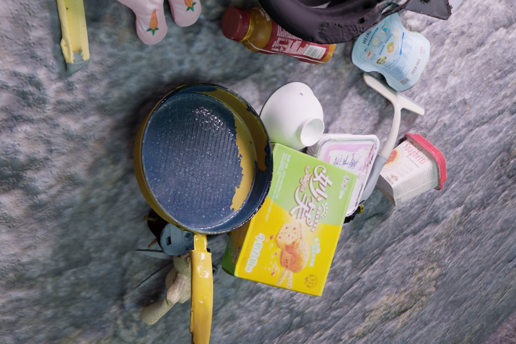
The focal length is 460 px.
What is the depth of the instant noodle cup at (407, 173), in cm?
99.4
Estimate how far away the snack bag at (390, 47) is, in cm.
81.6
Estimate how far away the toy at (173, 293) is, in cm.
75.1
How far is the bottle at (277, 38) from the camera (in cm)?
63.9
